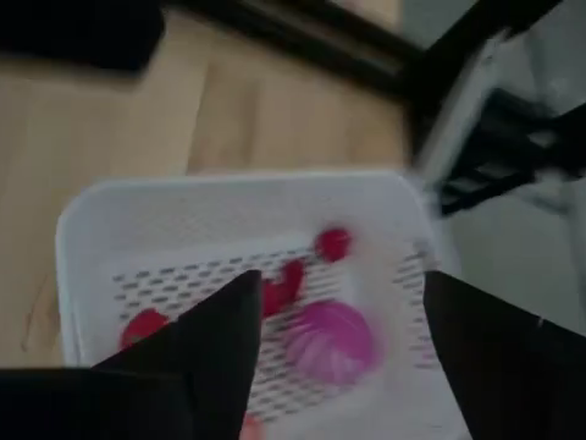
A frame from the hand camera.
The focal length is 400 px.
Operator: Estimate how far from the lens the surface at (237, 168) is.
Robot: 28.4 cm
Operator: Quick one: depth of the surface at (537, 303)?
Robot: 155.0 cm
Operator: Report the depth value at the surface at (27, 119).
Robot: 23.6 cm
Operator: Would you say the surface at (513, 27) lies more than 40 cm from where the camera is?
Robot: No
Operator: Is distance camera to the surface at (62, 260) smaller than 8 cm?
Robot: No
